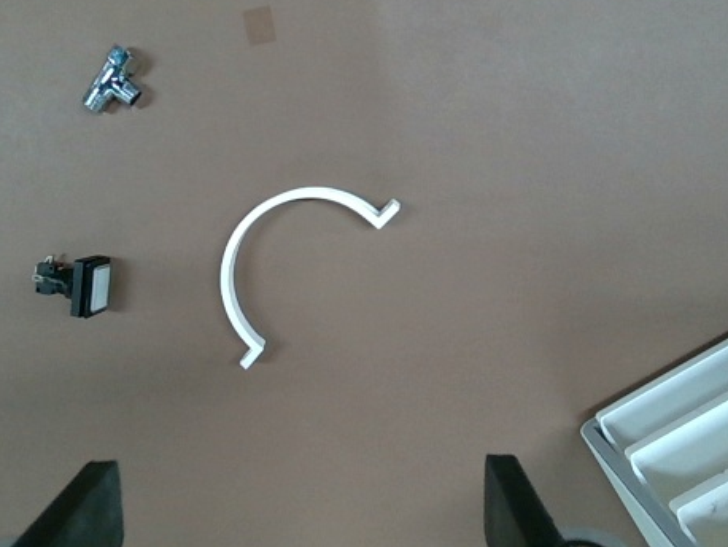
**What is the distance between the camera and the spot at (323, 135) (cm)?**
52.5 centimeters

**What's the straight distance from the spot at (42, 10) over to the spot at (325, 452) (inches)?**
18.2 inches

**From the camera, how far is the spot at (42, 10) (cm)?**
49.5 centimeters

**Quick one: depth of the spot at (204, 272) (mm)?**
546 millimeters

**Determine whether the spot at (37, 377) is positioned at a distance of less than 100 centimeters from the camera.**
yes

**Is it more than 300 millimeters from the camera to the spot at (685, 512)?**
yes

